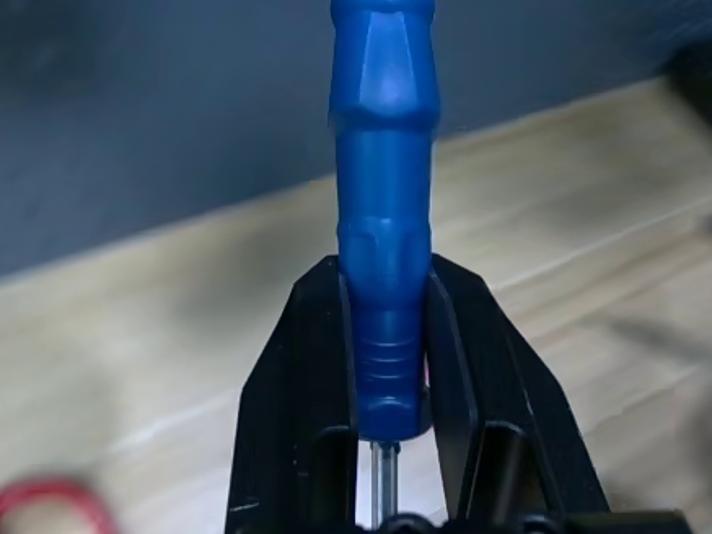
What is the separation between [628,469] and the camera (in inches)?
11.45

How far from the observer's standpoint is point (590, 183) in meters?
0.39

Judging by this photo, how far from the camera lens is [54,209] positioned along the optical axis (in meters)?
0.28

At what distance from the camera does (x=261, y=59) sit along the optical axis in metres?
0.27

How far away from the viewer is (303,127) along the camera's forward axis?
0.32m

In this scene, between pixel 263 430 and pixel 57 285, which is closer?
pixel 263 430

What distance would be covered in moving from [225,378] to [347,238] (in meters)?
0.19

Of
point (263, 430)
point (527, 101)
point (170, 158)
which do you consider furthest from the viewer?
point (527, 101)

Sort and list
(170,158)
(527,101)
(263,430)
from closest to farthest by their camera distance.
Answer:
(263,430), (170,158), (527,101)

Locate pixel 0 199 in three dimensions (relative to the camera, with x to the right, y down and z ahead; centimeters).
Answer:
(-14.4, -2.7, 25.9)

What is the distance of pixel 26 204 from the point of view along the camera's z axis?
268mm

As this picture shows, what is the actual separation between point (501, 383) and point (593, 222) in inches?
11.99

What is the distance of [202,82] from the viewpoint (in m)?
0.26

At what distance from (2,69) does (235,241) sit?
0.14 meters

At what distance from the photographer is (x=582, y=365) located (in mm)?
315

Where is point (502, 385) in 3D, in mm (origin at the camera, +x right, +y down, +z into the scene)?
(21, 17, 92)

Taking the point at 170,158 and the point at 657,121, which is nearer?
the point at 170,158

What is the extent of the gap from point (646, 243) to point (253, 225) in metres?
0.22

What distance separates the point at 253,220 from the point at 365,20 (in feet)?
0.76

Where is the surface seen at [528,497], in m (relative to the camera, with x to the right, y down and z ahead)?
(0.022, 0.029, 0.080)

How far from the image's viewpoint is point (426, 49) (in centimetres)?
11.4

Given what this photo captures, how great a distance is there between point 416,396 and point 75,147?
197 mm

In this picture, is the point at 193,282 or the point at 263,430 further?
the point at 193,282
